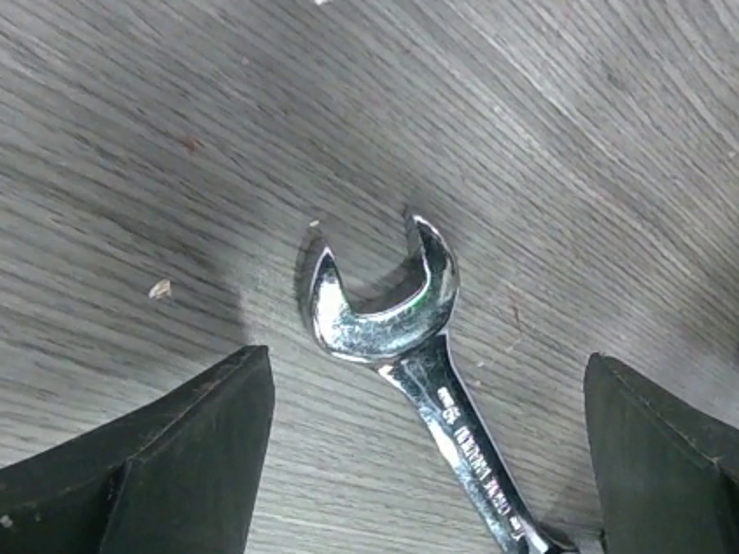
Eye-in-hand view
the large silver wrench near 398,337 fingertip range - 2 cm.
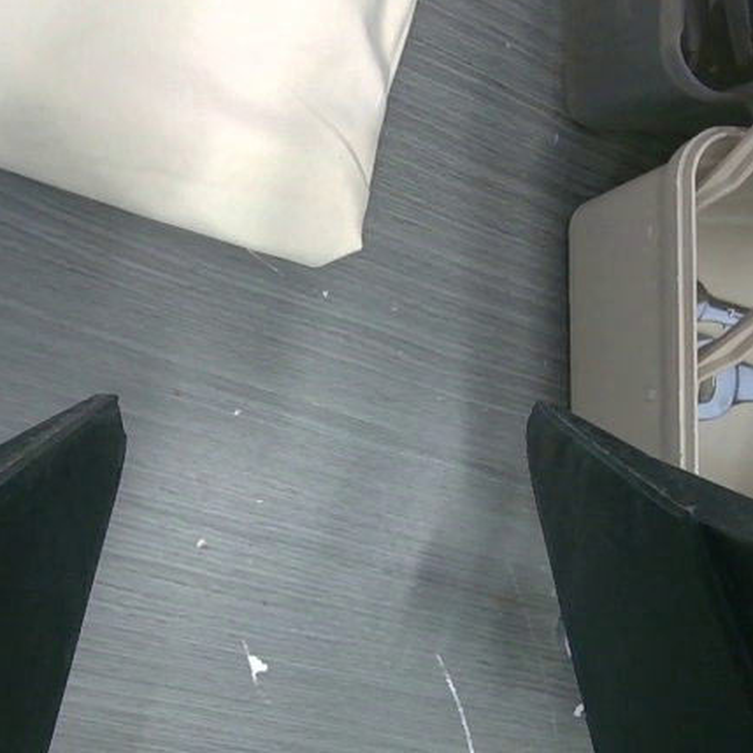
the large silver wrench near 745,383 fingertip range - 34 cm.
